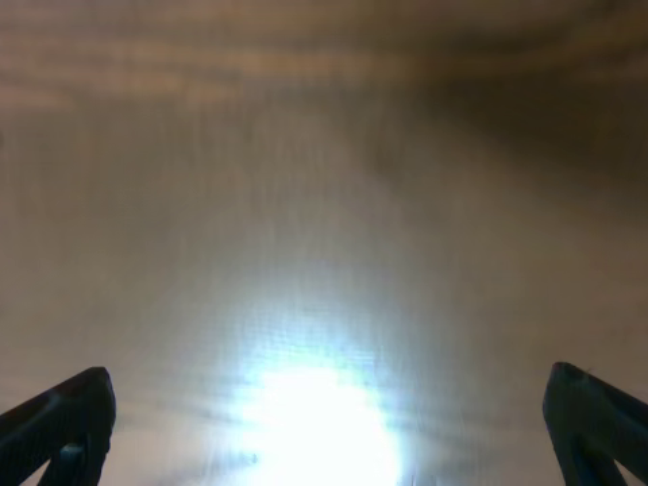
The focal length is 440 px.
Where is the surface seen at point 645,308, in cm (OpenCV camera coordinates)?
(14.4, 2.9, 19.3)

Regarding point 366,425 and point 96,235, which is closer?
point 366,425

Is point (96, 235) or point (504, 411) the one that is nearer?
point (504, 411)

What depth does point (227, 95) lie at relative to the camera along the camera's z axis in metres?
0.224

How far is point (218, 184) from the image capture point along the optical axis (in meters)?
0.228

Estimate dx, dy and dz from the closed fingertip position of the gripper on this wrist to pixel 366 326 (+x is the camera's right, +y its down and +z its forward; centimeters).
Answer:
(2.1, 0.7, 12.4)

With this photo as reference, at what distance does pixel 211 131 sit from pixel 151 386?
0.145 m

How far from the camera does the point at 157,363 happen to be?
24.4 cm

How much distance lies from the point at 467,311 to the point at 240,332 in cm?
11.6

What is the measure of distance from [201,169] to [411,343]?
13.9 cm

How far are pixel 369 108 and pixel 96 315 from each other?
0.189m

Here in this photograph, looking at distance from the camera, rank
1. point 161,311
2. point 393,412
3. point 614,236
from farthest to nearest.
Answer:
point 161,311 → point 393,412 → point 614,236

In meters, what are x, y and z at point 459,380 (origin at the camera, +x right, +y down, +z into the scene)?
(0.066, 0.066, 0.212)

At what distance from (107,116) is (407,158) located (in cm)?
16.3

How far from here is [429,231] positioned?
0.209 meters

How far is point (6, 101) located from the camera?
250 millimetres

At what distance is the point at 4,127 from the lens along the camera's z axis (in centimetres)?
25.2

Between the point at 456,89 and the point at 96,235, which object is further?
the point at 96,235

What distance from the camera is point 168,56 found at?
22.9 cm

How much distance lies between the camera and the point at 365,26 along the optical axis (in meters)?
0.208

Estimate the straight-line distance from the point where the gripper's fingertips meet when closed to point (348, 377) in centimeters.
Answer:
13.3

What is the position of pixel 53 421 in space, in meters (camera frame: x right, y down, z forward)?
(-0.047, 0.031, 0.075)

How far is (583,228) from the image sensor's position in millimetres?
196

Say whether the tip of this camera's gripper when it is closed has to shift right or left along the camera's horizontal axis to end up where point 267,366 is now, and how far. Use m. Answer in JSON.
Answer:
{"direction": "left", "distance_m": 0.030}

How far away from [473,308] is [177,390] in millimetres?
164

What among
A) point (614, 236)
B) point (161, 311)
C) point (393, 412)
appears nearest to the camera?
point (614, 236)

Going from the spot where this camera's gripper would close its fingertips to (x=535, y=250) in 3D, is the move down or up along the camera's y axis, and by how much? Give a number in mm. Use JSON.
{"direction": "up", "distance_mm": 31}
